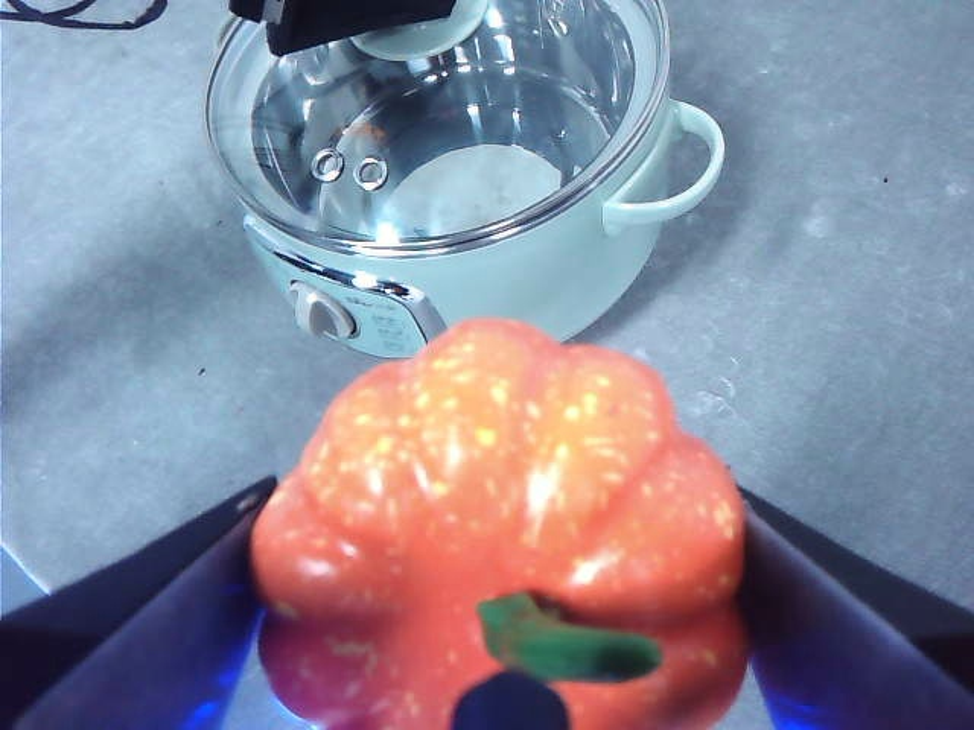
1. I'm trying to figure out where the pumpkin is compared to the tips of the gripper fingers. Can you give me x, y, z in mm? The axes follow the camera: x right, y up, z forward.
(1, 8, -46)
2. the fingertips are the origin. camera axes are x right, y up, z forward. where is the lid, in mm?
(-28, 190, 337)
